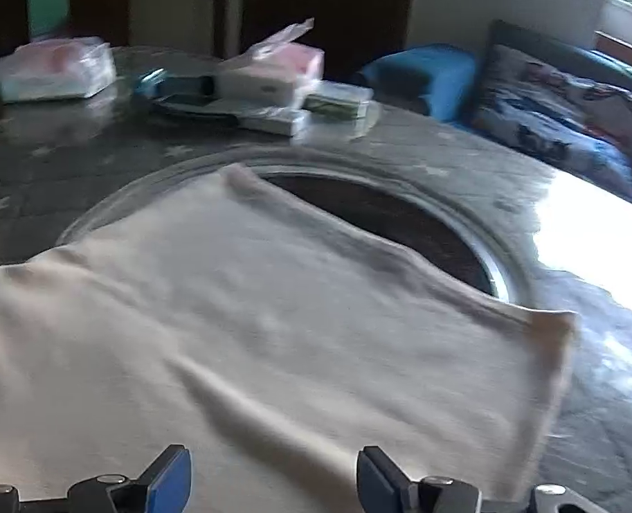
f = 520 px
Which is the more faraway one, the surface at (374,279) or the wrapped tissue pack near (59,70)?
The wrapped tissue pack near (59,70) is farther.

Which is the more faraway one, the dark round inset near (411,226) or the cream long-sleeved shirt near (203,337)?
The dark round inset is farther.

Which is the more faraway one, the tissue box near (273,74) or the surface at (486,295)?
The tissue box near (273,74) is farther.

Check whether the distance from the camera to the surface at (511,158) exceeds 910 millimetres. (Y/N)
N

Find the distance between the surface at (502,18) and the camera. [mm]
It's about 1849 millimetres away.

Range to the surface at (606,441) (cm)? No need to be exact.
Maybe 23 centimetres.

